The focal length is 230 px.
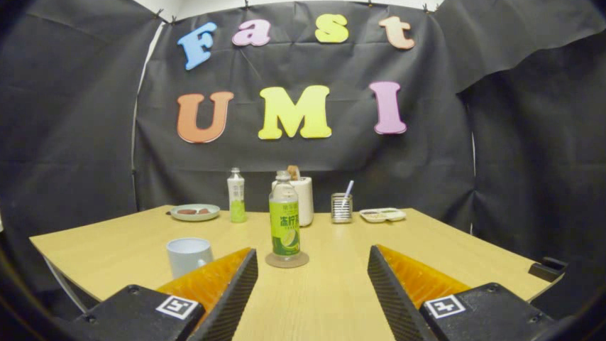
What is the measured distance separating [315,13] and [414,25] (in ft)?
1.93

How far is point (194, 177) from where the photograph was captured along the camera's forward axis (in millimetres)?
1040

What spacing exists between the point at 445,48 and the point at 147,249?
5.128 ft

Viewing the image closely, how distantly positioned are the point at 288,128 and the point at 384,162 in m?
0.47

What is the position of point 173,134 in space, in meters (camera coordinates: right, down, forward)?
(-0.684, -0.204, 1.049)

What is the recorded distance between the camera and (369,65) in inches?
38.88

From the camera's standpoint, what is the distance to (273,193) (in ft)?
1.56

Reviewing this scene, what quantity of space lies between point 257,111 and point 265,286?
0.91 meters

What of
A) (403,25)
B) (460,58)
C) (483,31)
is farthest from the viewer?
(403,25)

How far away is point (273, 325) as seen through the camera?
22.1 cm

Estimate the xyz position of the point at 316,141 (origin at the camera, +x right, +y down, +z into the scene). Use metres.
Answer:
(0.058, -0.147, 1.019)

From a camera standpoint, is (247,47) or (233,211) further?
(247,47)

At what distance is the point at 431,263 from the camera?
382 mm

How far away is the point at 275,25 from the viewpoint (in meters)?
1.04

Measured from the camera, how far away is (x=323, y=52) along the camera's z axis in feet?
3.35

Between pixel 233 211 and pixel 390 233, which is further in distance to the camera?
pixel 233 211

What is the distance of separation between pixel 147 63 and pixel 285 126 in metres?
1.07

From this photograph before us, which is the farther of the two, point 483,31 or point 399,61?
point 399,61

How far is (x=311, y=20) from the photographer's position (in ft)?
3.36

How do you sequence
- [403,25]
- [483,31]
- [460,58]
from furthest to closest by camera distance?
[403,25] > [460,58] > [483,31]

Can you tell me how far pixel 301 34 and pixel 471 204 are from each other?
4.355 ft

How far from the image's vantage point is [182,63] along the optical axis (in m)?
1.06

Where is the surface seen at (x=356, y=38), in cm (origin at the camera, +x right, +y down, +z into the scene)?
(27.9, -81.1, 100.4)
